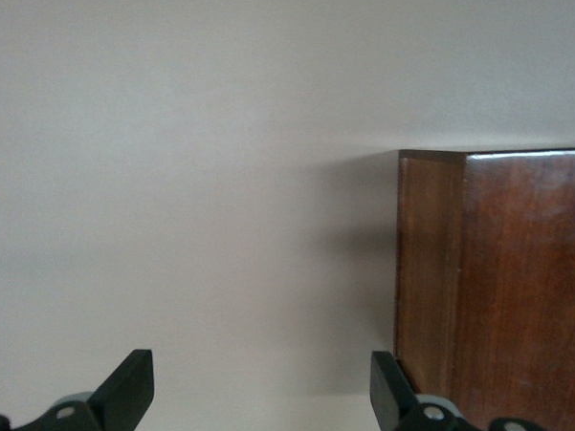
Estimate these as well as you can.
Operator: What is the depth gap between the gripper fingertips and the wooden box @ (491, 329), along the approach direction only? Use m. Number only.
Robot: 0.205
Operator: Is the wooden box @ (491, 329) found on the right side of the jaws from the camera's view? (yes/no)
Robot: yes
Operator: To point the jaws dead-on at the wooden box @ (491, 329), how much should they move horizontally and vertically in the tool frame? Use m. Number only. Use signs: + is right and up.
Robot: 0.219, -0.056
